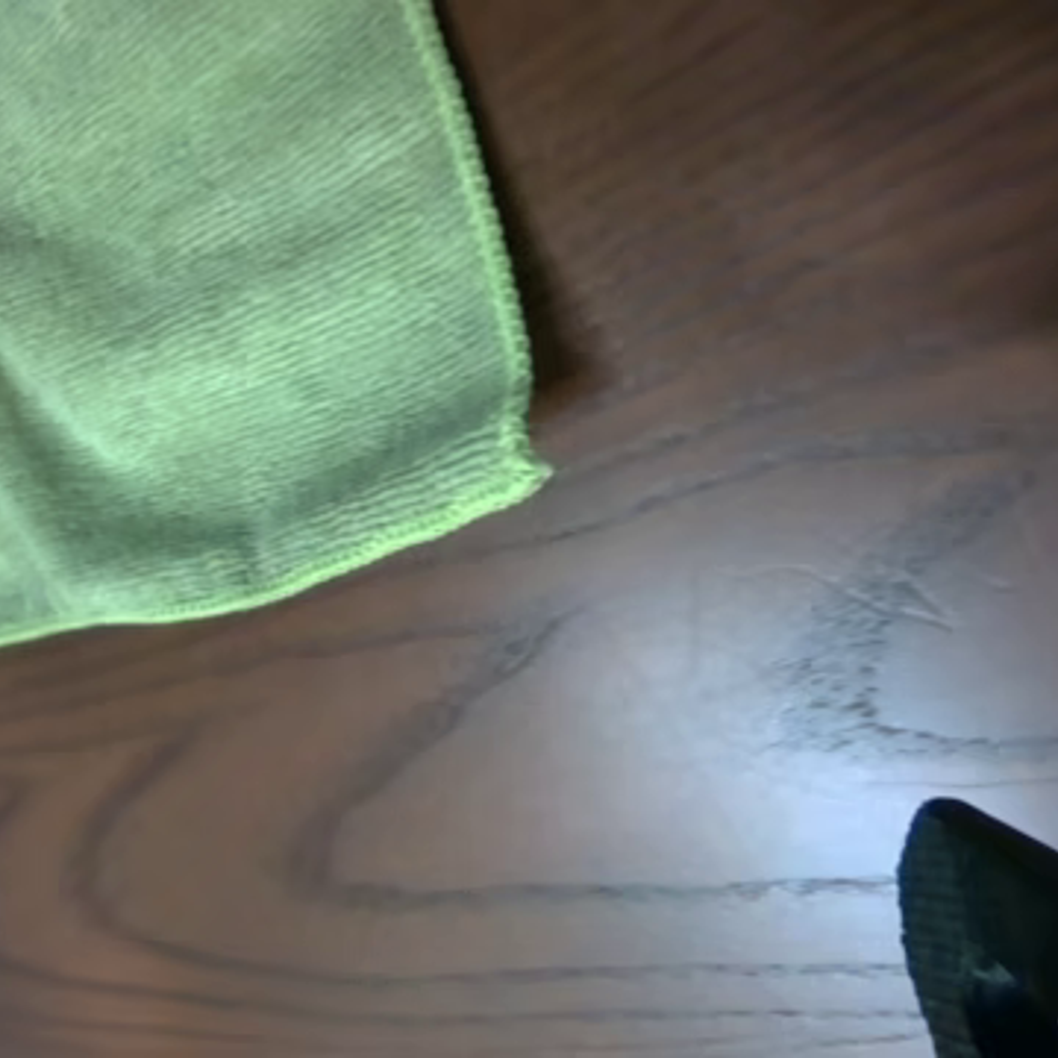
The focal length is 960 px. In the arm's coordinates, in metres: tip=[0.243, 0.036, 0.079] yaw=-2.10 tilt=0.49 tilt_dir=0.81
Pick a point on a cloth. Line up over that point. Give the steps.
Cloth: pixel (54, 254)
Spot straight below the gripper: (662, 577)
Error right in the picture ≈ -0.140 m
Error up in the picture ≈ 0.054 m
Picture right, in the arm's axes = (cos(yaw), sin(yaw)) = (cos(-2.10), sin(-2.10)) = (-0.505, -0.863)
Picture up, in the arm's axes = (-sin(yaw), cos(yaw)) = (0.863, -0.505)
Move = error right · picture right + error up · picture up = -0.140 · (-0.505, -0.863) + 0.054 · (0.863, -0.505) = (0.117, 0.094) m
Goal = tip + move = (0.243, 0.036) + (0.117, 0.094) = (0.360, 0.130) m
Length of the move = √(0.117² + 0.094²) = 0.150 m
Lined up already (within 0.02 m)? 0.150 ≥ 0.02, so no
